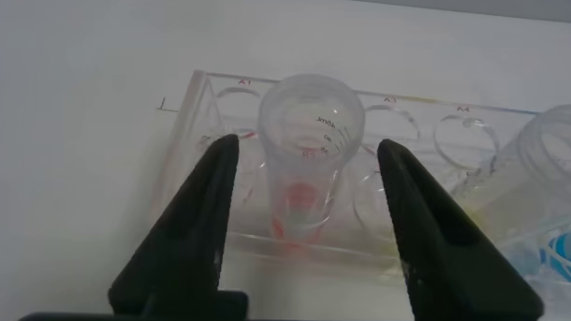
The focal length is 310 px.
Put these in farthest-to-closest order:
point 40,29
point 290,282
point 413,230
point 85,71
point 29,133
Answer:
1. point 40,29
2. point 85,71
3. point 29,133
4. point 290,282
5. point 413,230

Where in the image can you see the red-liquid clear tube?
(307, 157)

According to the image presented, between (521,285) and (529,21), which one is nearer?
(521,285)

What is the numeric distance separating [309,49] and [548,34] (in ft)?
0.73

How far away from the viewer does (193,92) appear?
0.23 metres

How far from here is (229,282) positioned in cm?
17.3

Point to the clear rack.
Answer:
(219, 110)

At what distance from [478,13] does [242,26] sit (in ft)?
0.74

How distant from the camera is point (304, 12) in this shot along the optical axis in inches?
11.30

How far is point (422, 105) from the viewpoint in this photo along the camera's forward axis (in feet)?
0.78

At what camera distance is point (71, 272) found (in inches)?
6.83

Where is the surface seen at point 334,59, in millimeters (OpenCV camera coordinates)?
(42, -86, 259)

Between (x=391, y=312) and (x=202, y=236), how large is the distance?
0.13 meters

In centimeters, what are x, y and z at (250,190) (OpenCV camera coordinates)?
(-2.3, 2.0, 19.9)

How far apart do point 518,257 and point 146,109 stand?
261 mm

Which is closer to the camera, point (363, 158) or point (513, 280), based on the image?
point (513, 280)

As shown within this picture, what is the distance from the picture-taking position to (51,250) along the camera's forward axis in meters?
0.18

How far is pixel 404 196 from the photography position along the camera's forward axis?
0.10m

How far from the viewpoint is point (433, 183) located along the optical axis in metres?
0.10
